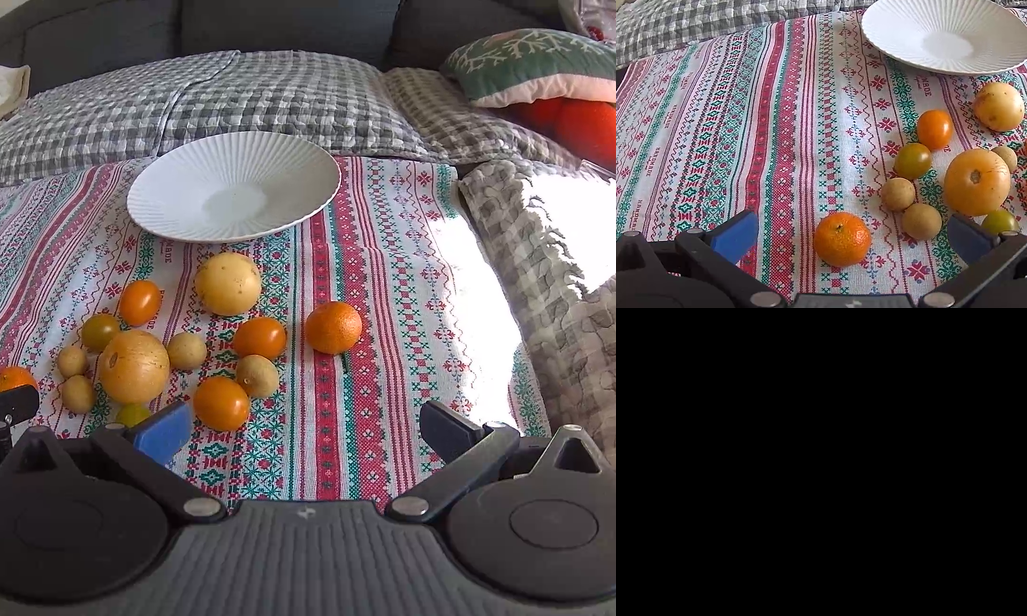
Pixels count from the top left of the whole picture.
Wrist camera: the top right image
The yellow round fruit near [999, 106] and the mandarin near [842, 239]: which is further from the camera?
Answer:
the yellow round fruit
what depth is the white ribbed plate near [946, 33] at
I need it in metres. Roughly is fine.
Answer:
about 0.36 metres
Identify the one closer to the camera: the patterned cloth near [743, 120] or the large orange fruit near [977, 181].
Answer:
the large orange fruit
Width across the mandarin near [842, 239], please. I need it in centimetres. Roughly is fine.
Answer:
about 4 centimetres
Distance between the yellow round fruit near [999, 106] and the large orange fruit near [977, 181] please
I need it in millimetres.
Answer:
about 93 millimetres
